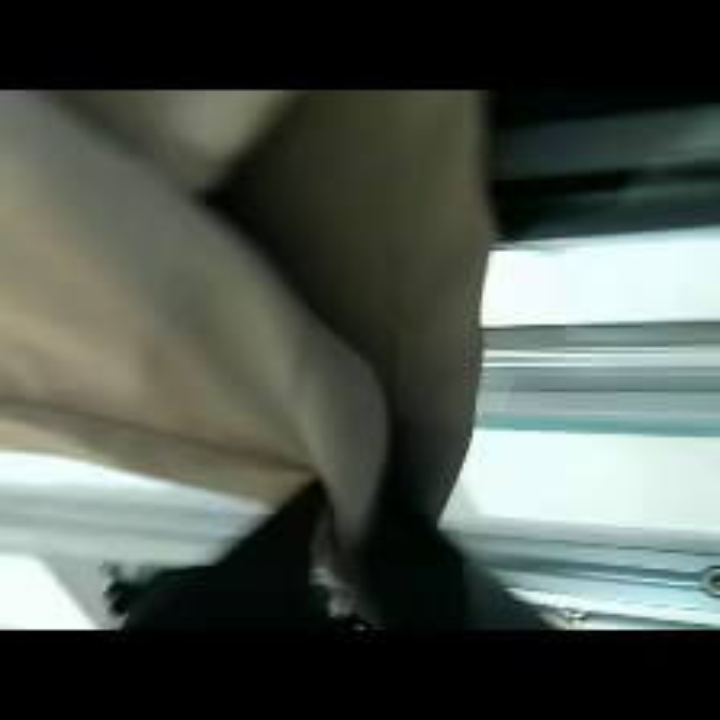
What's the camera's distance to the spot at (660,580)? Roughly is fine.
0.27 m
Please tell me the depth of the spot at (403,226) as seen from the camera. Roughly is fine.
0.15 m
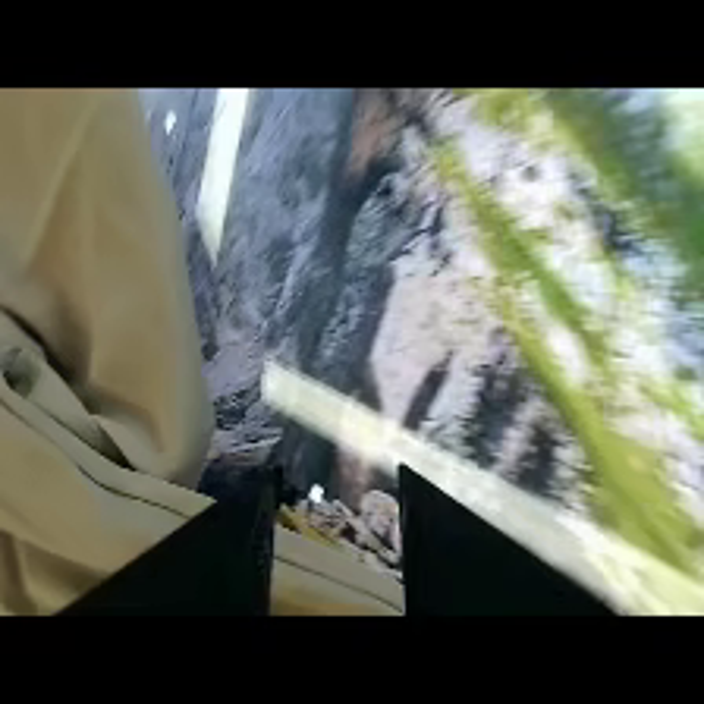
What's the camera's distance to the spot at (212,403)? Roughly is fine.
0.41 m
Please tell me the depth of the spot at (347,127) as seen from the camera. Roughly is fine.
0.34 m
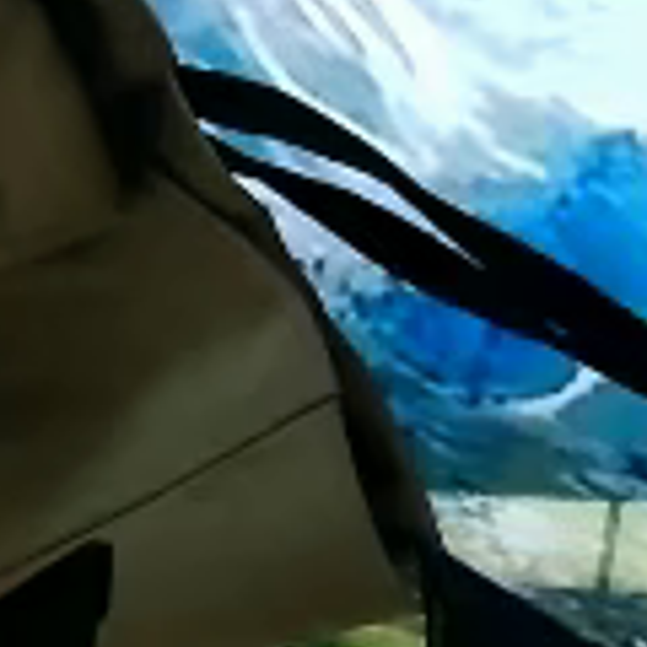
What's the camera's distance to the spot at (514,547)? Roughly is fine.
0.25 m
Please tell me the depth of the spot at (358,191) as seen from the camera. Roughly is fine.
0.23 m
